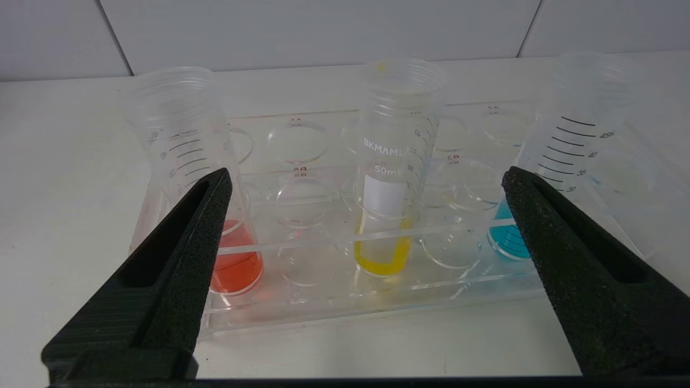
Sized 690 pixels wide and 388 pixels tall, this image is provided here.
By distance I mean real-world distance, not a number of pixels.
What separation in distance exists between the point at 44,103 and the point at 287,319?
0.975 feet

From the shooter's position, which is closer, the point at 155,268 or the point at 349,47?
the point at 155,268

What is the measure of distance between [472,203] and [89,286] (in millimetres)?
243

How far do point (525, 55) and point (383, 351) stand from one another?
353 mm

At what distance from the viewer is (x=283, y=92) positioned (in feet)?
1.055

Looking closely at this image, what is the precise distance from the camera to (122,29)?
0.301 m

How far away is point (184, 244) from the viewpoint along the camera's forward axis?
0.083m

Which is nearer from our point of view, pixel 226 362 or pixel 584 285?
pixel 584 285

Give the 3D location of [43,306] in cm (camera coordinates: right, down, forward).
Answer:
(-16.3, 6.3, 18.9)

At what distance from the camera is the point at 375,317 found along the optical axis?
191 mm

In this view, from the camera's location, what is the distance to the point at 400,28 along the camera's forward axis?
33.5cm

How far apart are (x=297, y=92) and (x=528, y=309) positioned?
25.0cm

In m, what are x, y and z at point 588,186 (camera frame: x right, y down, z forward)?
(0.185, -0.004, 0.257)

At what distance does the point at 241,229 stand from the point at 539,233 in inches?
4.68

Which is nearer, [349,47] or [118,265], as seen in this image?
[118,265]

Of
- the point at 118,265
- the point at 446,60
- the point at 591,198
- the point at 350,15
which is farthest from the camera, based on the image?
the point at 446,60

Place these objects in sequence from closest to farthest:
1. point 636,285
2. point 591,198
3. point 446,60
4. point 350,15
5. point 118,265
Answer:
point 636,285, point 118,265, point 591,198, point 350,15, point 446,60

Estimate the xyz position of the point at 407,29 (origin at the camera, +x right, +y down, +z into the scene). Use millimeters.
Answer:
(64, -158, 337)

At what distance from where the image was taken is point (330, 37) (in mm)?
333

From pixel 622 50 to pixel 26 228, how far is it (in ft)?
1.889

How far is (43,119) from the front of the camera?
288mm

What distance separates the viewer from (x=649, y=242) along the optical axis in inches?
8.91

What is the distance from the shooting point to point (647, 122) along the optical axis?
0.309 meters
